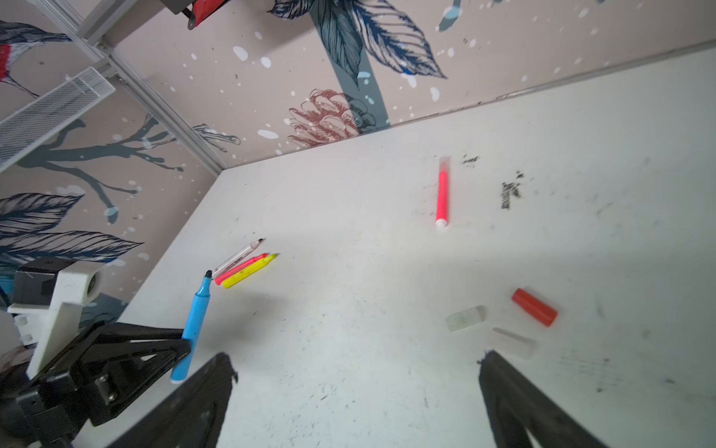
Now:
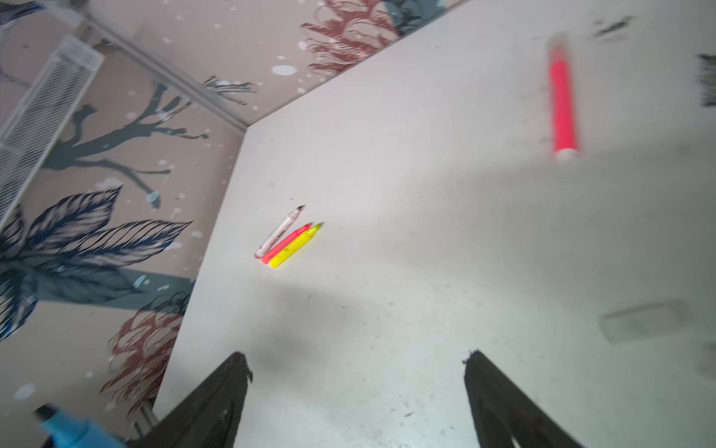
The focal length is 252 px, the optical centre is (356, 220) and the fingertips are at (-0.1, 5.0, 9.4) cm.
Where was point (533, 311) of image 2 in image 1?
[414, 315]
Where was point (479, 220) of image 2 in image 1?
[390, 258]
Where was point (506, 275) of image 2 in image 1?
[402, 293]
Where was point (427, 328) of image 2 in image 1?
[347, 331]
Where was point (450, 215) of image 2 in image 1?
[372, 254]
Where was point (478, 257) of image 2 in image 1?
[386, 281]
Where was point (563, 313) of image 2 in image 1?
[429, 315]
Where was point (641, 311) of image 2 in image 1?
[465, 312]
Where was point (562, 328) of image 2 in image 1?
[428, 325]
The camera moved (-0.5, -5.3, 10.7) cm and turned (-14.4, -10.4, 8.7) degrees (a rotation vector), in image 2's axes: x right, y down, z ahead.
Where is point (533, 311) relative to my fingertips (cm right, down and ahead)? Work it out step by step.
In image 1: (414, 315)
Lens distortion: small
With the camera's turn undone = (414, 315) rotated by (14.4, 10.4, -8.7) degrees = (469, 238)
Parallax in y = 238 − 311 = -73 px
Pixels from centre = 238 − 220 = 18 px
Depth = (focal length × move down − pixels from centre × move ahead) / parallax = (252 × (-5.3) − 18 × 10.7) / (-73) = (-1335.6 − 192.6) / (-73) = -1528.2 / (-73) = 20.9 cm
Right of the camera ≈ 14.7 cm
Down from the camera ≈ 7.2 cm
Offset = (right, down, depth) − fingertips = (14.7, 7.2, 20.9) − (-0.1, 5.0, 9.4) = (14.8, 2.2, 11.5) cm
If I closed now, would that point be between the fingertips? no
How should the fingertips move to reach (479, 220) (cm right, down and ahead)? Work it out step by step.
In image 1: (390, 258)
Lens distortion: small
With the camera's turn undone = (390, 258) rotated by (14.4, 10.4, -8.7) degrees = (439, 185)
Parallax in x = 439 − 479 = -40 px
Pixels from centre = 439 − 356 = 83 px
Depth = (focal length × move right − pixels from centre × move ahead) / parallax = (252 × (-0.5) − 83 × 10.7) / (-40) = (-126 − 888.1) / (-40) = -1014.1 / (-40) = 25.4 cm
Right of the camera = (x − centre x) × depth / focal length = (479 − 356) × 25.4 / 252 = 12.4 cm
Down from the camera = (y − centre y) × depth / focal length = (220 − 220) × 25.4 / 252 = 0.0 cm
Offset = (right, down, depth) − fingertips = (12.4, 0.0, 25.4) − (-0.1, 5.0, 9.4) = (12.5, -5.0, 16.0) cm
If I closed now, would that point be between the fingertips? no
